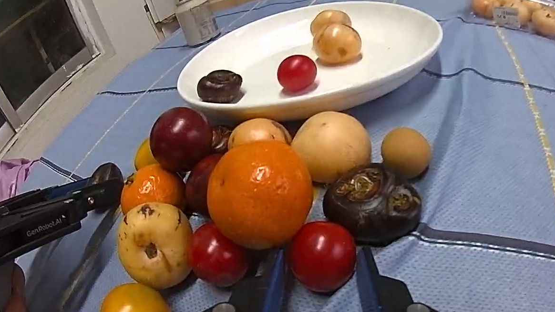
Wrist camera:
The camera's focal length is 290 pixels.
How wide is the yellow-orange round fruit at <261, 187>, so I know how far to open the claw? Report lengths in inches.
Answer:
1.8
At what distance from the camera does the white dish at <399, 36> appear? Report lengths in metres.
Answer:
0.269
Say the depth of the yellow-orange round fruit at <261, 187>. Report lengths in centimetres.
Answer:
10.8
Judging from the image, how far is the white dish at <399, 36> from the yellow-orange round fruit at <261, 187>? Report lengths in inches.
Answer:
9.7
